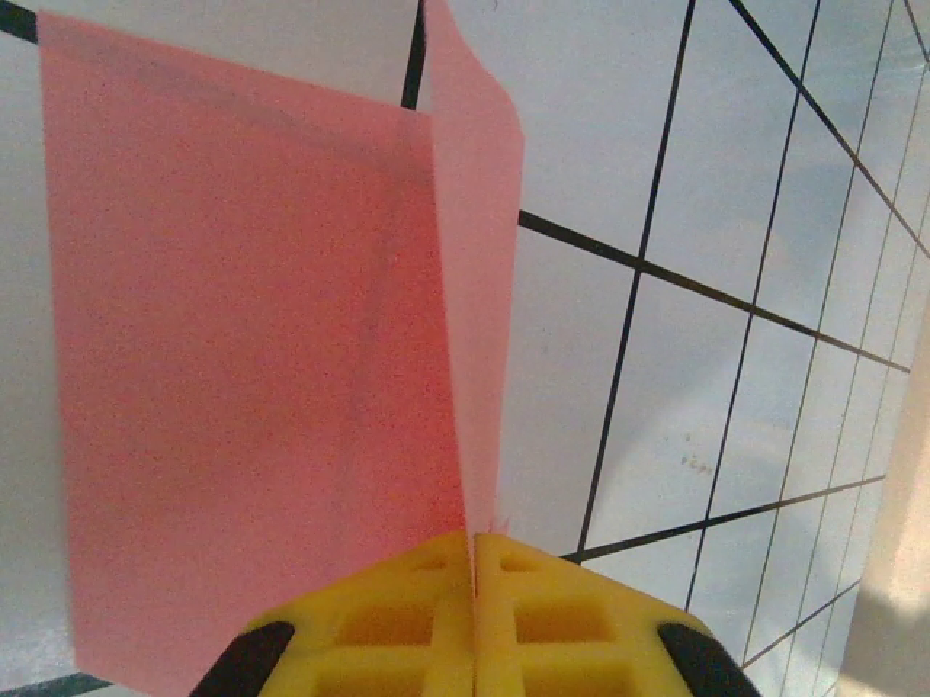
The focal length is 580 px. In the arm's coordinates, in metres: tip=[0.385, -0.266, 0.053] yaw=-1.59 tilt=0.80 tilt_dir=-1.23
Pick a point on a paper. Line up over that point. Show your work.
Paper: at (247, 363)
Where the gripper would land: (338, 485)
Offset right in the image ≈ -0.018 m
Offset up in the image ≈ 0.030 m
Image right, in the arm's axes = (cos(yaw), sin(yaw)) = (cos(-1.59), sin(-1.59)) = (-0.019, -1.000)
Image up, in the arm's axes = (-sin(yaw), cos(yaw)) = (1.000, -0.019)
Move = offset right × image right + offset up × image up = -0.018 × (-0.019, -1.000) + 0.030 × (1.000, -0.019) = (0.030, 0.017) m
Goal = tip + move = (0.385, -0.266) + (0.030, 0.017) = (0.415, -0.249) m
Distance to move = √(0.030² + 0.017²) = 0.034 m
Lined up already (within 0.02 m)? 0.034 ≥ 0.02, so no
